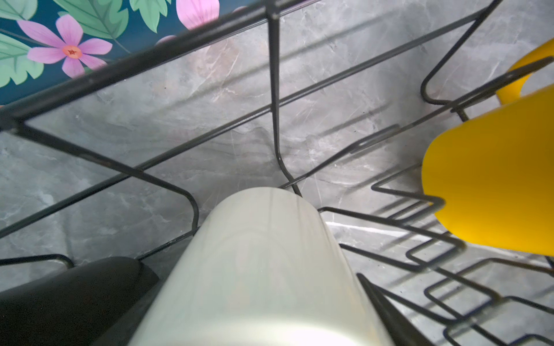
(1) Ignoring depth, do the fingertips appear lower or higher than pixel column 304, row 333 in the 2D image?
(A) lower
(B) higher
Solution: (B)
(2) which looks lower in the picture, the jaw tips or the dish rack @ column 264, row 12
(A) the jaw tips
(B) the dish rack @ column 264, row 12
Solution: (A)
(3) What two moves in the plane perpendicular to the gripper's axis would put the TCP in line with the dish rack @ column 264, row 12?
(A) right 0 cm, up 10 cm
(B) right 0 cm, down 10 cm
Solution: (A)
